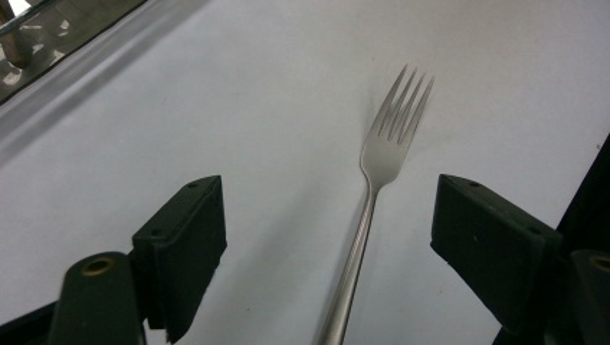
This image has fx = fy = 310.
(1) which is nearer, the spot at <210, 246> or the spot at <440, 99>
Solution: the spot at <210, 246>
